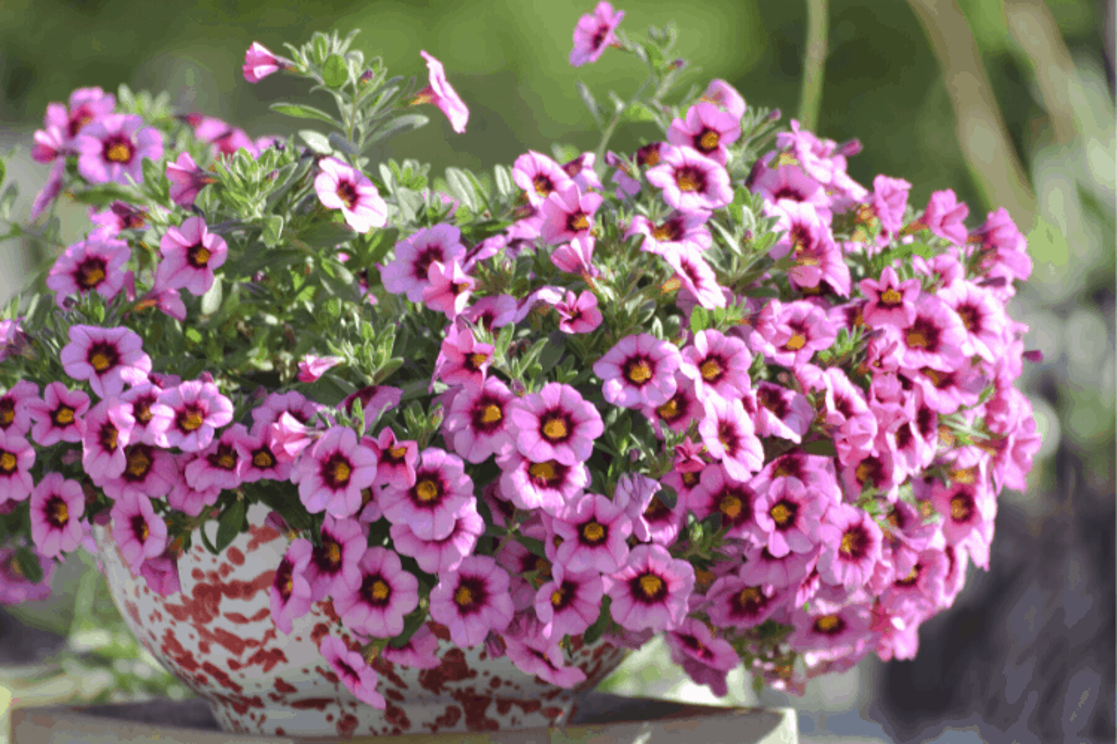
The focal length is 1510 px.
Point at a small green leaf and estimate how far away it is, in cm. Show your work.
Position in the image: (304, 112)
Edge pixels: (271, 104), (340, 124)
Size in pixels = √((340 − 271)² + (124 − 104)²) = 72 px
Real size ≈ 2.2 cm
Distance = focal length × real size / size in pixels = 1510 × 2.2 / 72 = 46.1 cm
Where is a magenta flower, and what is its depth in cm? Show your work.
Position in the image: (291, 585)
Edge pixels: (283, 631), (301, 539)
Size in pixels = √((301 − 283)² + (631 − 539)²) = 94 px
Real size ≈ 2.7 cm
Distance = focal length × real size / size in pixels = 1510 × 2.7 / 94 = 43.4 cm
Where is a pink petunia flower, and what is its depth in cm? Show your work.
Position in the image: (556, 424)
Edge pixels: (508, 415), (600, 433)
Size in pixels = √((600 − 508)² + (433 − 415)²) = 94 px
Real size ≈ 2.6 cm
Distance = focal length × real size / size in pixels = 1510 × 2.6 / 94 = 41.8 cm
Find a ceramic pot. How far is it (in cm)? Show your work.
Position in the image: (295, 670)
Edge pixels: (116, 603), (563, 719)
Size in pixels = √((563 − 116)² + (719 − 603)²) = 462 px
Real size ≈ 14.9 cm
Distance = focal length × real size / size in pixels = 1510 × 14.9 / 462 = 48.7 cm
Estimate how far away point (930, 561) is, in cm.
49.7
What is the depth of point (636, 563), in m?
0.43
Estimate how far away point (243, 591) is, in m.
0.48
